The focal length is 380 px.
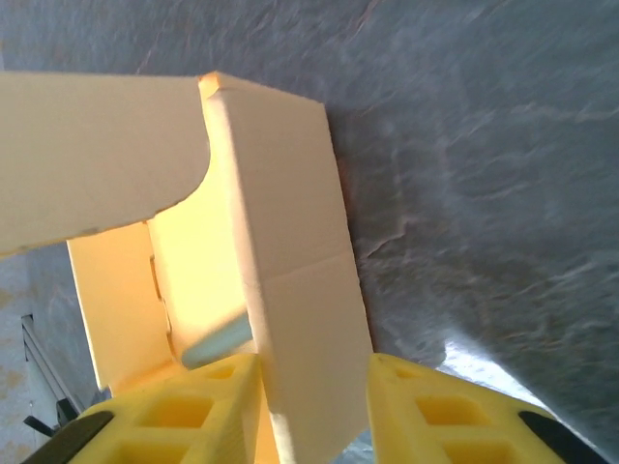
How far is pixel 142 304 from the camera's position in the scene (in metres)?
0.211

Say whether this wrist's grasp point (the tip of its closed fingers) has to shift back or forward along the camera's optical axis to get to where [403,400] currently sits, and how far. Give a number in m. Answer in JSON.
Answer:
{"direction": "back", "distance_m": 0.025}

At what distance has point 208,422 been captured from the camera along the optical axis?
0.202ft

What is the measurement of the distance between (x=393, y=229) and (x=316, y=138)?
0.035m

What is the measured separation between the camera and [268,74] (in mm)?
141

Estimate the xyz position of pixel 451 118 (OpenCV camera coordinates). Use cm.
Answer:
(3.5, -2.8, 9.7)

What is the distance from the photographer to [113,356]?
0.645 feet

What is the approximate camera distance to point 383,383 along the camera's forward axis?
0.076 meters

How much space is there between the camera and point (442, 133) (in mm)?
99

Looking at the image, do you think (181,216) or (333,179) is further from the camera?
(181,216)

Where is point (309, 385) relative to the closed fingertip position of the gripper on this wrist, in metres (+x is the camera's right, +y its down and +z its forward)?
(-0.002, 0.006, 0.005)

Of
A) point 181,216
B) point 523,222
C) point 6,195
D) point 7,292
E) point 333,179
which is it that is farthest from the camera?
point 7,292

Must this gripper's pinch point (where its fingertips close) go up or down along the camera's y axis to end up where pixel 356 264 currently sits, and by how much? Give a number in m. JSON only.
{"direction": "up", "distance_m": 0.024}

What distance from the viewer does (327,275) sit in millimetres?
110

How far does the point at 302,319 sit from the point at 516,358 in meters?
0.055

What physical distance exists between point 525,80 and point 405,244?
5.1 cm

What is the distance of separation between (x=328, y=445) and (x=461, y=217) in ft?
0.231

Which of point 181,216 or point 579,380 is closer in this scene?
point 579,380

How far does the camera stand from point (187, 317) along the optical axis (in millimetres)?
204

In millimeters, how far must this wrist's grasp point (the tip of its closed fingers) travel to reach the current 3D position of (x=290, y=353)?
7

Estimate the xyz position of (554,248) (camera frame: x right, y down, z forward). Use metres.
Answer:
(0.055, 0.005, 0.085)

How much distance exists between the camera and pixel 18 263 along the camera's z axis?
55.0 cm

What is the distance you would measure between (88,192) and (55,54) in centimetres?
31.7

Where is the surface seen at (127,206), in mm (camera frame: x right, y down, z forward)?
(-38, -5, 76)

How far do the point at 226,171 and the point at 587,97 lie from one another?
0.079 m

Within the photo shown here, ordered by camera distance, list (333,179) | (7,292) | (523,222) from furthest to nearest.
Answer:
1. (7,292)
2. (333,179)
3. (523,222)

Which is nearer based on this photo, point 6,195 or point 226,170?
point 6,195
